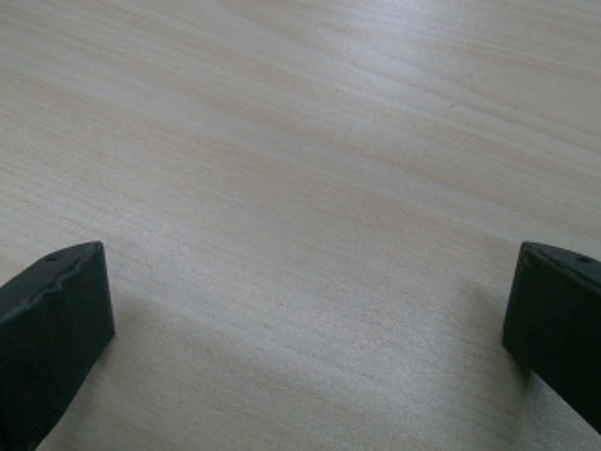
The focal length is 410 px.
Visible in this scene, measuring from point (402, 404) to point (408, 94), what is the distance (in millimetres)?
97

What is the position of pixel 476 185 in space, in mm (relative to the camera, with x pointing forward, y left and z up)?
(126, -52, 12)

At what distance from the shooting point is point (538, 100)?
143 millimetres

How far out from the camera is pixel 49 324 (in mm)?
60

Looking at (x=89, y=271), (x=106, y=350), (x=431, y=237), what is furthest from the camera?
(x=431, y=237)

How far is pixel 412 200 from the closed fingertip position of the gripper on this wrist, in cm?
3.6

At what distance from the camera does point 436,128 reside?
134 mm

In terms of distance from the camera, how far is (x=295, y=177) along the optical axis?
0.122m

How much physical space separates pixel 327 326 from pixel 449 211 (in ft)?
0.163

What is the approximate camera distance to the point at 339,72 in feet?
0.467

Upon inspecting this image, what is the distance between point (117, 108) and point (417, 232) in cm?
10.1

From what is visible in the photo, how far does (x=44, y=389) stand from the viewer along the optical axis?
2.36 inches

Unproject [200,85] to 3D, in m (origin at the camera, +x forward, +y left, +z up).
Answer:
(0.135, 0.034, 0.047)

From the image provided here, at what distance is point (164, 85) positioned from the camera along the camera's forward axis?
0.439 feet

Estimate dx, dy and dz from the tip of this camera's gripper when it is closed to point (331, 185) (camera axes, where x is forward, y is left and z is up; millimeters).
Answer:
(9, -9, 18)

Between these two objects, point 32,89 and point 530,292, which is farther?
point 32,89

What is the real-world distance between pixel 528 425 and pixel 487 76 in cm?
11.0

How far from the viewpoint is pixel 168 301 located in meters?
0.102

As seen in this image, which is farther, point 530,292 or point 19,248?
point 19,248

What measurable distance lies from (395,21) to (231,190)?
0.311 feet

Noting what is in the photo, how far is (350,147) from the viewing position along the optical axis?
0.128 m

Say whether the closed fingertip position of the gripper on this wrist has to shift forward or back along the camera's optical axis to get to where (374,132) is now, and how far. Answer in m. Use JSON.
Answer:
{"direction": "forward", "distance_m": 0.019}

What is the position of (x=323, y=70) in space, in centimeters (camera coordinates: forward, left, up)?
(14.2, -0.8, 5.4)

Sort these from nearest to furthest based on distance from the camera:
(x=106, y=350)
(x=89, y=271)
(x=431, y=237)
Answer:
1. (x=89, y=271)
2. (x=106, y=350)
3. (x=431, y=237)

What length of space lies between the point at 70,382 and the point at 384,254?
79mm

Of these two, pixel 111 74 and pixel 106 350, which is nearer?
pixel 106 350

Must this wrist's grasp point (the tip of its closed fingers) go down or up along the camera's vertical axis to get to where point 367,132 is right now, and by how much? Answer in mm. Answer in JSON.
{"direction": "up", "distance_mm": 36}
